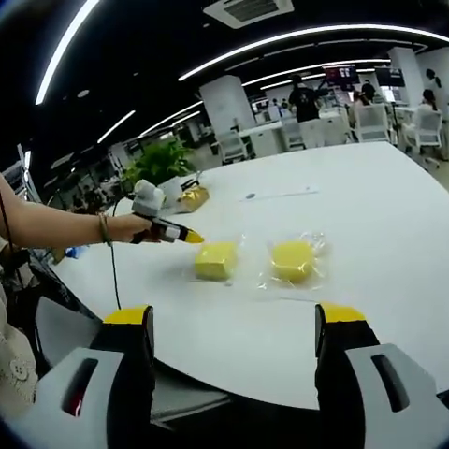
- How wide does the yellow rectangular silicone block near 216,261 measure? [centimetres]
- I'd estimate 8.9 cm.
- Estimate how far the round yellow silicone block near 293,257 lies from the yellow rectangular silicone block near 216,261 in the physical scene. [centimetres]
- I get 15.2 cm.
- The round yellow silicone block near 293,257 or the yellow rectangular silicone block near 216,261: which one is nearer the camera?
- The round yellow silicone block.
